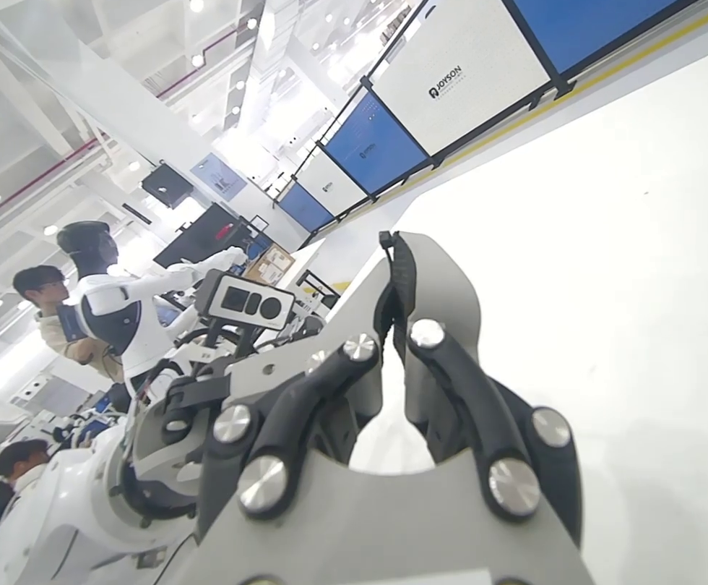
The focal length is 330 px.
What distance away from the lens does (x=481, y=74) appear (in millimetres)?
1976

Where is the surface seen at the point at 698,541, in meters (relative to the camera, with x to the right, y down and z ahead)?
(0.149, 0.108, 0.124)

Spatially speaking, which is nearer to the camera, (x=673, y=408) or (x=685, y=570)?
(x=685, y=570)

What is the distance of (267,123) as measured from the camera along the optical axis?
530.1cm

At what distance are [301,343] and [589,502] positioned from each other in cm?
17.7

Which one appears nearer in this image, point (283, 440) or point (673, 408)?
point (283, 440)

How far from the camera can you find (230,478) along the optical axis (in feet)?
0.237

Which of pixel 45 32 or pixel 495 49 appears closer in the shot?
pixel 495 49

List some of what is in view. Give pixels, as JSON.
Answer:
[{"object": "tie", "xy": [384, 244]}]

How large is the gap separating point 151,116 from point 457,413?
4004mm

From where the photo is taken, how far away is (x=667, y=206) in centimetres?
21.4

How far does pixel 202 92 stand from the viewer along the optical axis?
15.306ft

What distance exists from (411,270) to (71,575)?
1.026 ft

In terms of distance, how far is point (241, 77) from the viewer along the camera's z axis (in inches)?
194.24

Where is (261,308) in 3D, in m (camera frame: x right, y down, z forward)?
(-0.066, 0.010, 0.265)

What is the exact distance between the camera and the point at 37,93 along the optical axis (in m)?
3.418

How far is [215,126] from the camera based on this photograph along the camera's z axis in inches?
204.15

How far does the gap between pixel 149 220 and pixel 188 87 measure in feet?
5.900
